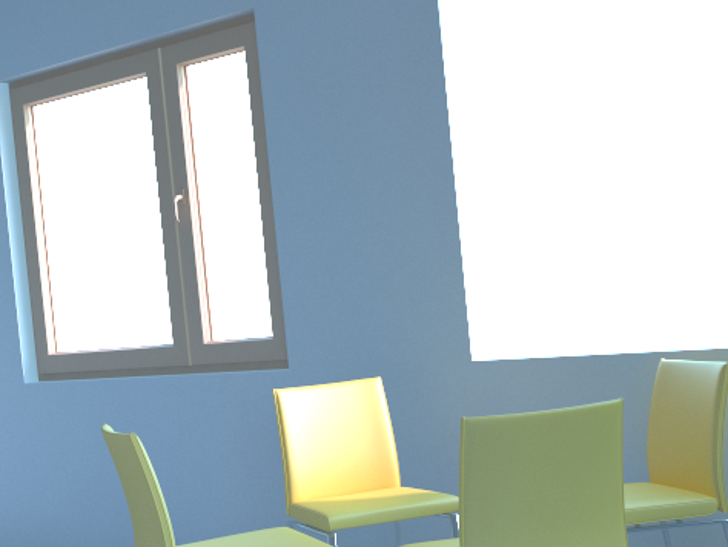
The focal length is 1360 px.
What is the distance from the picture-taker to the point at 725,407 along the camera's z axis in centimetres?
343

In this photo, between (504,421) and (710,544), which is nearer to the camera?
(504,421)

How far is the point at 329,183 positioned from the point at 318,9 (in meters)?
0.58

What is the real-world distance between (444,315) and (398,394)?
322 mm

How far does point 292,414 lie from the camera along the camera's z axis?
3993 millimetres

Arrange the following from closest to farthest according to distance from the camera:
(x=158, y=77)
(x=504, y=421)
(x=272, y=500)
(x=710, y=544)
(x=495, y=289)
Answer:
(x=504, y=421) → (x=710, y=544) → (x=495, y=289) → (x=272, y=500) → (x=158, y=77)

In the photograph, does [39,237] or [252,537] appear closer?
[252,537]

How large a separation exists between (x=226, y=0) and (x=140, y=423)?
163cm

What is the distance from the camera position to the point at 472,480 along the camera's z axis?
270cm

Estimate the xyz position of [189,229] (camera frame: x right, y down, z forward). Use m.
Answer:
(-0.65, -0.16, 5.06)

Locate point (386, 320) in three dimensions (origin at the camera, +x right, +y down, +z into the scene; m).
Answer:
(0.07, 0.15, 4.46)

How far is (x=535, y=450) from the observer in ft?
8.88

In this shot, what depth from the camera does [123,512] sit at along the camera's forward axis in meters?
5.30

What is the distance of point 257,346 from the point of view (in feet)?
16.0

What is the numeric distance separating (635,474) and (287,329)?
1355 millimetres

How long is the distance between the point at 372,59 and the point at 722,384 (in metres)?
1.64

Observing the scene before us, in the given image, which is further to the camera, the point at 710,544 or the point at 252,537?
the point at 710,544

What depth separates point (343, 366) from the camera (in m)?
4.58

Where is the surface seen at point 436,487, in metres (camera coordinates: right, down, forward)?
(0.23, 0.69, 4.37)

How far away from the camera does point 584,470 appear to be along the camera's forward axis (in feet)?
9.03

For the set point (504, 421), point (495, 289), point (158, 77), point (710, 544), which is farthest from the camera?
point (158, 77)

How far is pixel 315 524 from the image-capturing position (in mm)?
3685

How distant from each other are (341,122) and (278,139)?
28cm
